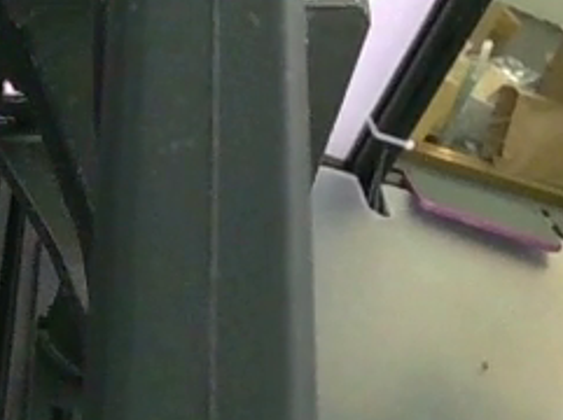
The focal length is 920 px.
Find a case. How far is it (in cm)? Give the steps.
Position in the image: (197, 313)
Edge pixels: (92, 277), (311, 277)
Apparent size = 311 - 92 = 219 px
Actual size ≈ 1.6 cm
Distance from the camera = focal length · actual size / apparent size = 920 · 1.6 / 219 = 6.7 cm
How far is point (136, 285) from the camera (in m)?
0.066
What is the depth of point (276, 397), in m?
0.064
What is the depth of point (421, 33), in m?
0.758
